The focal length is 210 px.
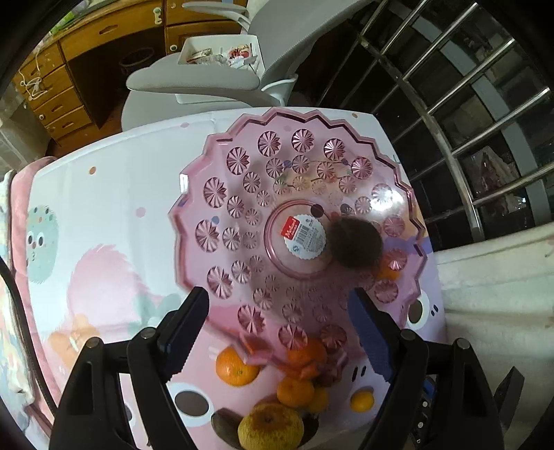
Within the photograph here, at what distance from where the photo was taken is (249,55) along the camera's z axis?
0.49 m

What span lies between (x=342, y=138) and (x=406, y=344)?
9.43 inches

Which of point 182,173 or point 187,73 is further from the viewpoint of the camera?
point 187,73

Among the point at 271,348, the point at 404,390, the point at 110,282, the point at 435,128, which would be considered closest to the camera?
the point at 404,390

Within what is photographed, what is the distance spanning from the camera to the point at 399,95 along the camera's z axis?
39.7 cm

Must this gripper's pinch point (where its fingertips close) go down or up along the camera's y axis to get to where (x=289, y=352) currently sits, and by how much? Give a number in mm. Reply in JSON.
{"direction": "down", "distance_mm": 66}

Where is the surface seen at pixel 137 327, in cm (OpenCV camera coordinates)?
(-15.3, 10.3, 18.3)

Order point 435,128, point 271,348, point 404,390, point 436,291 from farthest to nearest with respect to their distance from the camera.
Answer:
point 435,128 > point 436,291 > point 271,348 > point 404,390

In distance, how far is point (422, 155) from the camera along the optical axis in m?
0.41

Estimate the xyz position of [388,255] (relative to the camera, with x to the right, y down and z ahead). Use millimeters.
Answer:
(139, 27, 237)

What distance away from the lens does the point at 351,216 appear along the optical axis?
0.884ft

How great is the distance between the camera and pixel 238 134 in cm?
19.6

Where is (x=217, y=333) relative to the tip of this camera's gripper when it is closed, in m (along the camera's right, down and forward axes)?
(-0.043, 0.039, 0.014)

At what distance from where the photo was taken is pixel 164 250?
0.21 m

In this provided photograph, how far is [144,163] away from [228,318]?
0.711 feet

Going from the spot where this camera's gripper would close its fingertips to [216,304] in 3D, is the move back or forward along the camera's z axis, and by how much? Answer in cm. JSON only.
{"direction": "forward", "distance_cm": 2.7}

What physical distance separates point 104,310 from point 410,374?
0.908ft

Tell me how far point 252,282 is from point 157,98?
1.971ft

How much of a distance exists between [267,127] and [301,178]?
79 millimetres

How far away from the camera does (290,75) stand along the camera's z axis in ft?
1.30

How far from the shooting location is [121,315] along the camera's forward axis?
0.18 m

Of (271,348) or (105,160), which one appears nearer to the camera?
(271,348)

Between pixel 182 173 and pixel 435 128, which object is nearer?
pixel 182 173

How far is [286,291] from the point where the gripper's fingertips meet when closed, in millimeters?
96

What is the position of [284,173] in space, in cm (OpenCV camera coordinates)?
(1.0, -7.3, 24.8)

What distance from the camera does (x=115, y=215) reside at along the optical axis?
0.665 feet

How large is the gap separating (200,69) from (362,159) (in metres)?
0.30
